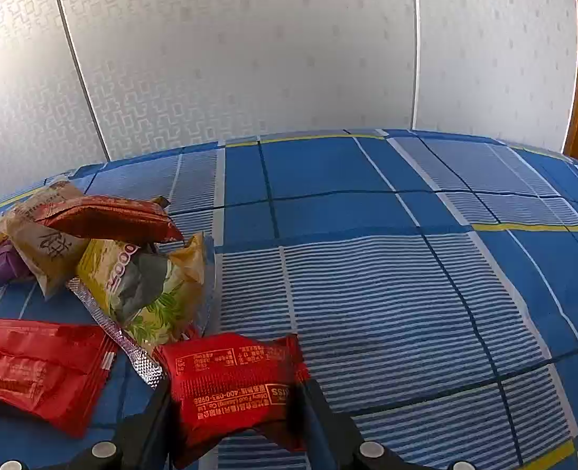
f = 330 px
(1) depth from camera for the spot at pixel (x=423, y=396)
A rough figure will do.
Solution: about 12 centimeters
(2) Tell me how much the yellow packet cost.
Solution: The photo can't show what the yellow packet cost.
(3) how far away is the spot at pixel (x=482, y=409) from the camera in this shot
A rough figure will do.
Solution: about 11 centimeters
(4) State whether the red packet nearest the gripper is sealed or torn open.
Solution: It looks sealed.
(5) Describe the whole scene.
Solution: Several small packets in red, yellow, beige and purple wrappers sit on a blue checked and striped cloth, mostly piled at the left. A dark gripper at the bottom edge is around a red packet. Behind the cloth is a pale silvery patterned surface divided into panels.
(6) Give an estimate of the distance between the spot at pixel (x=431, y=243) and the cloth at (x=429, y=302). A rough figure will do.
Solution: about 5 centimeters
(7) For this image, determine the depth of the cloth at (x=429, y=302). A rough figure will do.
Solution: about 16 centimeters
